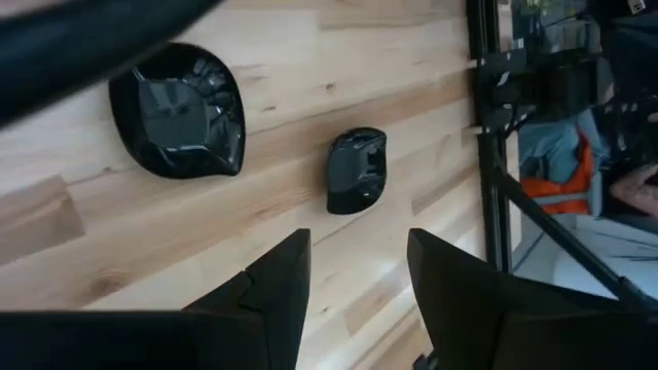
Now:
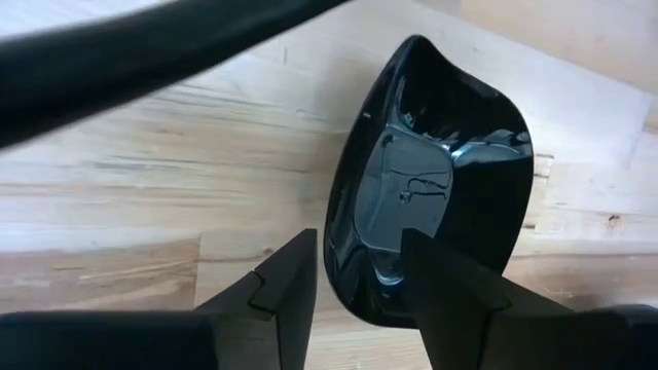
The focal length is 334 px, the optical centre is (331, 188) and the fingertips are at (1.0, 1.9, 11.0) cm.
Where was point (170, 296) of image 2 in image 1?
[58, 209]
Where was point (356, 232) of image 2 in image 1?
[145, 136]
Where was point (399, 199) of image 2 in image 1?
[169, 116]
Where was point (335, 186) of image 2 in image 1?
[120, 122]
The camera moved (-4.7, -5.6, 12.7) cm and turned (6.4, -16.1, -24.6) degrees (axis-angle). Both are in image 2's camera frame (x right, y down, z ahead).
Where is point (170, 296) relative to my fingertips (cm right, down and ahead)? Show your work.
Same point in image 1: (58, 209)
Lens distortion: small
With the camera's turn undone = (58, 209) rotated by (-6.4, 16.1, 24.6) degrees = (192, 160)
Disparity in y = 160 - 296 = -136 px
Pixels from centre = 160 - 188 = -28 px
Depth = (focal length * move down - pixels from centre * move ahead) / disparity = (334 * (-5.6) - (-28) * 12.7) / (-136) = (-1870.4 - (-355.6)) / (-136) = -1514.8 / (-136) = 11.1 cm
Right of the camera = (x - centre x) * depth / focal length = (170 - 331) * 11.1 / 334 = -5.4 cm
Down from the camera = (y - centre y) * depth / focal length = (296 - 188) * 11.1 / 334 = 3.6 cm
From the fingertips = (right, down, depth) - fingertips = (-5.4, 3.6, 11.1) - (1.0, 1.9, 11.0) = (-6.4, 1.7, 0.1) cm
Between the fingers? no
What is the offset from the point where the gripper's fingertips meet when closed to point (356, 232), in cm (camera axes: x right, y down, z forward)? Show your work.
Same point in image 1: (145, 136)
Lens distortion: small
With the camera's turn undone = (145, 136) rotated by (-6.4, 16.1, 24.6) degrees = (279, 130)
Disparity in y = 130 - 232 = -102 px
Pixels from centre = 130 - 188 = -58 px
Depth = (focal length * move down - pixels from centre * move ahead) / disparity = (334 * (-5.6) - (-58) * 12.7) / (-102) = (-1870.4 - (-736.6)) / (-102) = -1133.8 / (-102) = 11.1 cm
Right of the camera = (x - centre x) * depth / focal length = (356 - 331) * 11.1 / 334 = 0.8 cm
Down from the camera = (y - centre y) * depth / focal length = (232 - 188) * 11.1 / 334 = 1.5 cm
From the fingertips = (right, down, depth) - fingertips = (0.8, 1.5, 11.1) - (1.0, 1.9, 11.0) = (-0.2, -0.4, 0.1) cm
Between the fingers? yes
